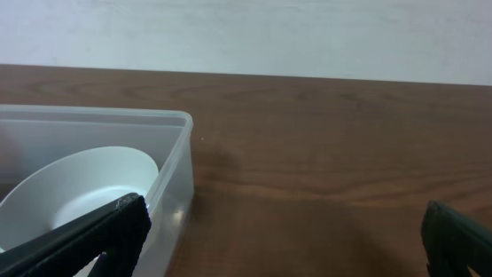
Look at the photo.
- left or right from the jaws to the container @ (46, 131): Left.
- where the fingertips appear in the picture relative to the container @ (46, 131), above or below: Below.
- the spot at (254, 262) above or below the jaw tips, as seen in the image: Below.
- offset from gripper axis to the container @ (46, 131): 24.8 centimetres to the left, 6.8 centimetres down.
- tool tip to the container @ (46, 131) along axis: 19.2 centimetres.
